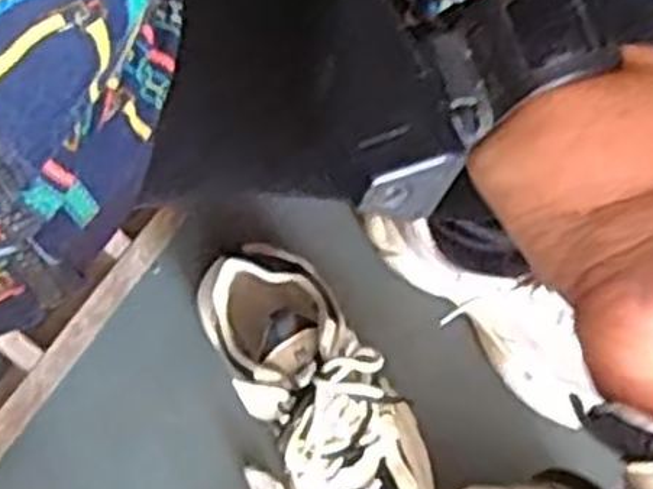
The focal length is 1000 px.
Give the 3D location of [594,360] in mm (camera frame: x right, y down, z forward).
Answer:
(76, 33, 284)

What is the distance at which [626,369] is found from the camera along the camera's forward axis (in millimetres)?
276

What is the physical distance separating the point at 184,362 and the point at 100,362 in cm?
6.5

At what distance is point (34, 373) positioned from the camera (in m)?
0.758

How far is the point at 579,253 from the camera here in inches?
11.39

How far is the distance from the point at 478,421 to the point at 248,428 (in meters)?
0.181

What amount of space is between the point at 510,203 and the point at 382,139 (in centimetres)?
4.9

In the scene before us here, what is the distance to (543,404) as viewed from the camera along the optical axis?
0.772 m

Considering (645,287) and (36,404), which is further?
(36,404)

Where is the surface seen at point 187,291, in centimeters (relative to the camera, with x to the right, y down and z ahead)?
(-11.3, 3.8, 81.2)

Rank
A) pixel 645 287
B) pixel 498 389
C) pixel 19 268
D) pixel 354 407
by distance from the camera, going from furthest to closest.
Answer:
pixel 498 389 → pixel 354 407 → pixel 19 268 → pixel 645 287

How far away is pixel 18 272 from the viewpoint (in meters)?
0.354

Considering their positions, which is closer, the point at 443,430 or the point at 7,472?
the point at 7,472

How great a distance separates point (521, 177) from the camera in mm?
292

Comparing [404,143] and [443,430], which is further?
[443,430]

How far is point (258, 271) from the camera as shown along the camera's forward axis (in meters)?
0.730

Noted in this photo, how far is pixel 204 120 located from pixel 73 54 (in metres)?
0.181

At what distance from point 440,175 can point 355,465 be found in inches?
18.42

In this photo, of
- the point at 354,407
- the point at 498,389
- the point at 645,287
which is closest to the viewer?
the point at 645,287

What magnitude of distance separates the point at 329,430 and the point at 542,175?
1.486 feet

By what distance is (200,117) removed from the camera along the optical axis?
42.0 cm

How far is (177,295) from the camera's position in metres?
0.808

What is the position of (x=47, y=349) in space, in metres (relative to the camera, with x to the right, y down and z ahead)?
(-0.215, 0.081, 0.766)
